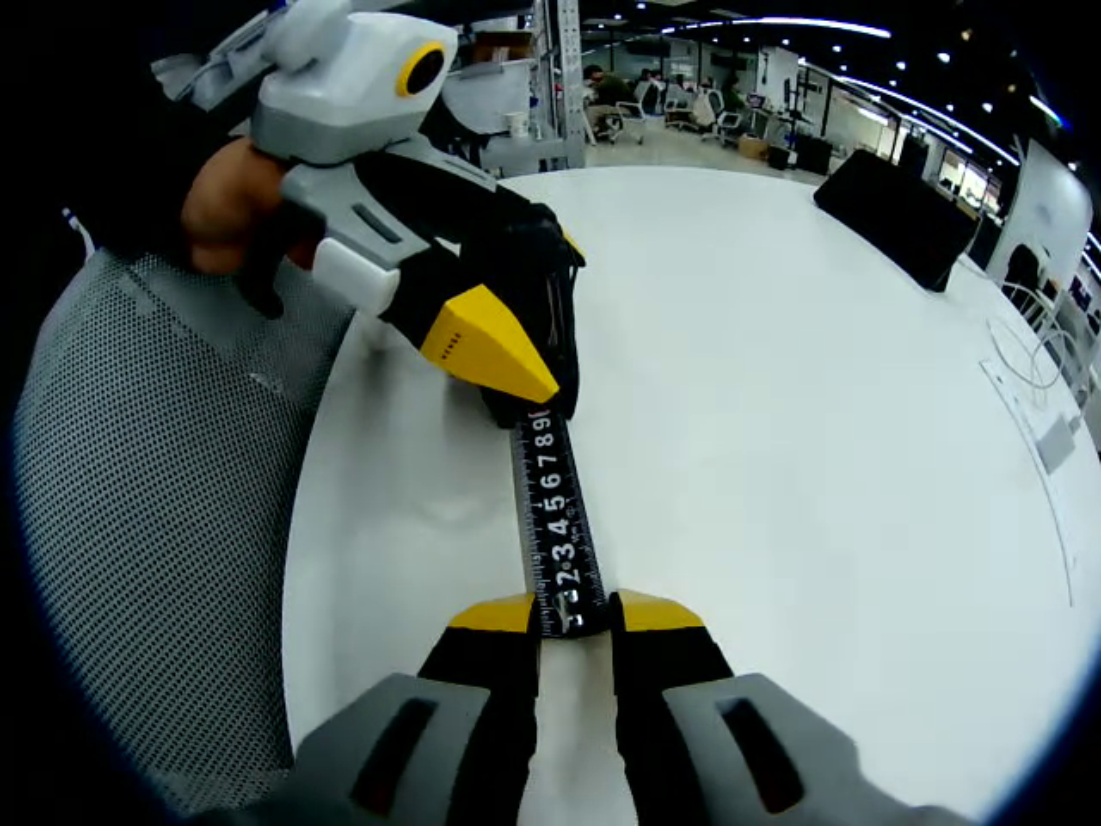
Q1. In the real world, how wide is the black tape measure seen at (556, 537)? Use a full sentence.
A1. A gripper closing on the black tape measure seen at (556, 537) needs an opening of about 2.4 centimeters.

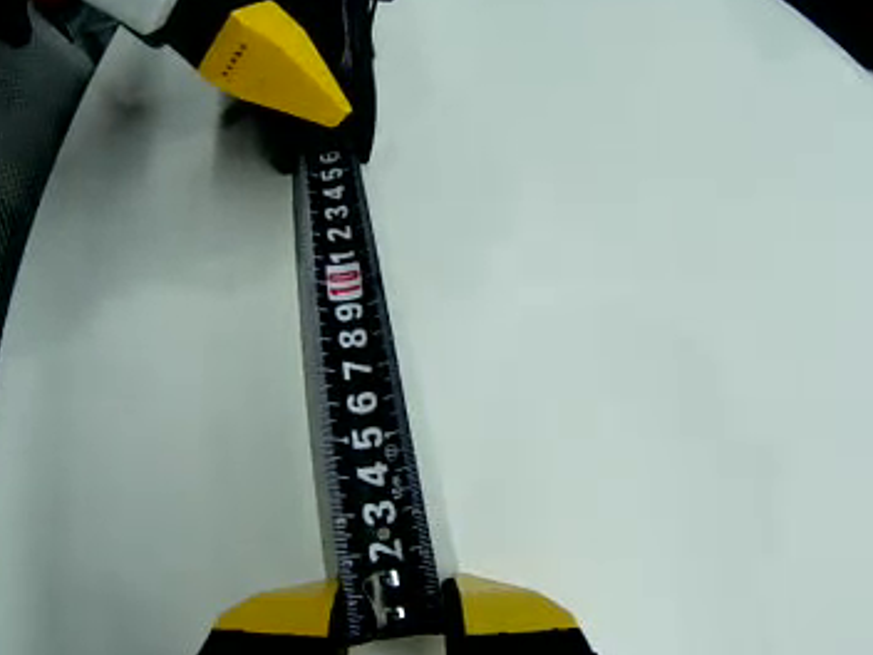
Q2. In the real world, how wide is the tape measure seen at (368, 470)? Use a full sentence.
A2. A gripper closing on the tape measure seen at (368, 470) needs an opening of about 2.5 centimeters.

